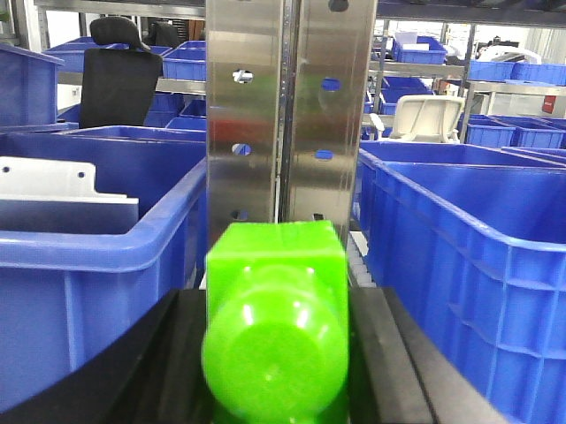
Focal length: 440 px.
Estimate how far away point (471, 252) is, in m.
0.33
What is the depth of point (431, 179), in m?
0.69
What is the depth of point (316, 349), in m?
0.08
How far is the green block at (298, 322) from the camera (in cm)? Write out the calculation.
Actual size ≈ 2.8 cm
Endpoints: (208, 322), (348, 322)
Size in the image = 348 − 208 = 140 px
Depth = focal length × actual size ÷ size in the image = 440 × 2.8 ÷ 140 = 8.8 cm
